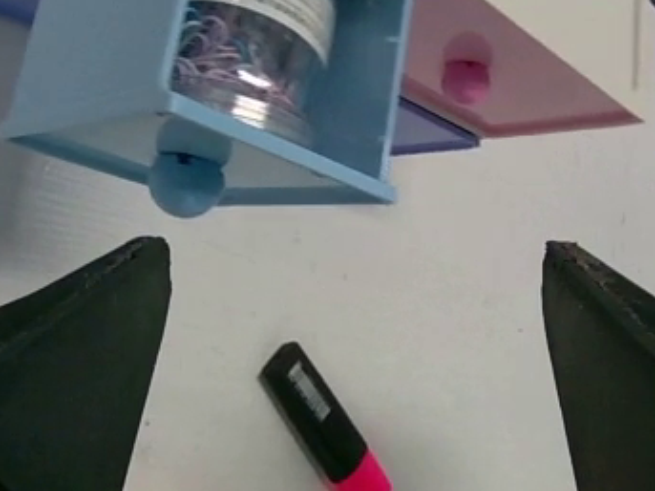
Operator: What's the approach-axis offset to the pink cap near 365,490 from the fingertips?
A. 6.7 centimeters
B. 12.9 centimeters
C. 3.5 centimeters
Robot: C. 3.5 centimeters
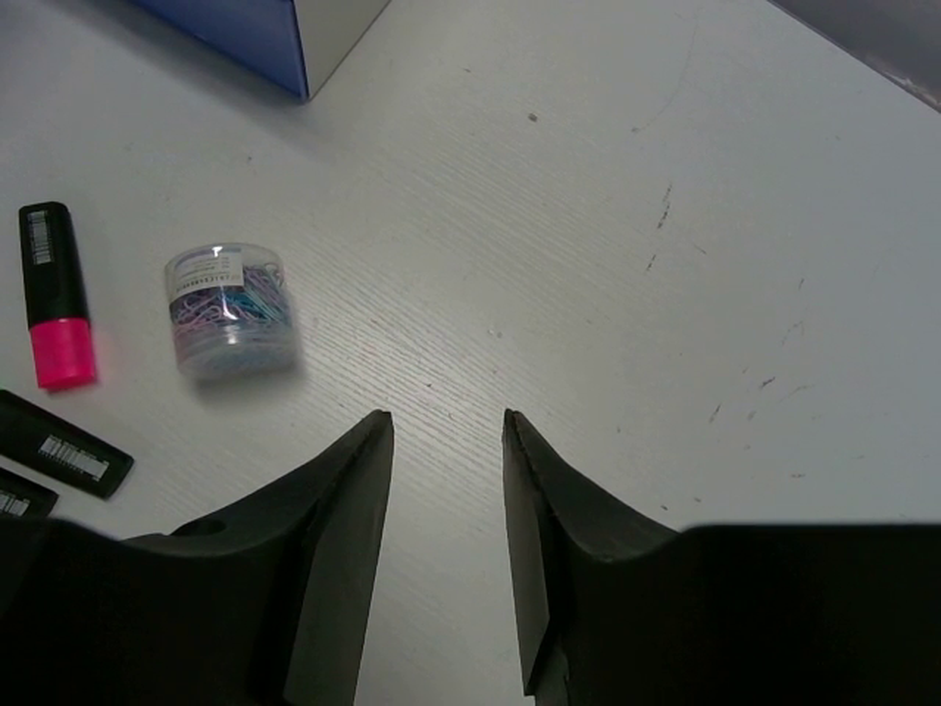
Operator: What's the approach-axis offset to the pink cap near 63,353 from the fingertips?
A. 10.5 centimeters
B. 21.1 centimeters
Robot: A. 10.5 centimeters
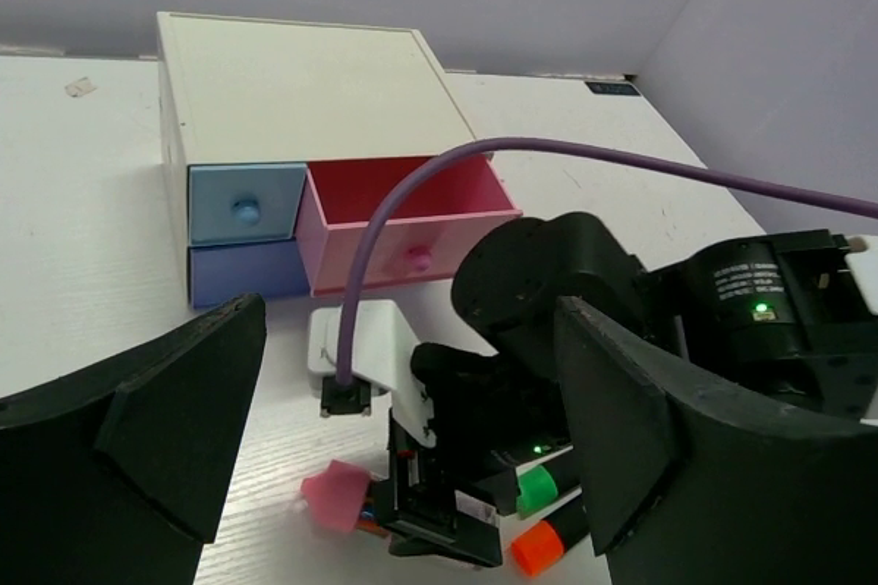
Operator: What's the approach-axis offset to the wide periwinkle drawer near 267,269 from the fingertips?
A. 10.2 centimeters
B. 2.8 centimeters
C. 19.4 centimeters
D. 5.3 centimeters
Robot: C. 19.4 centimeters
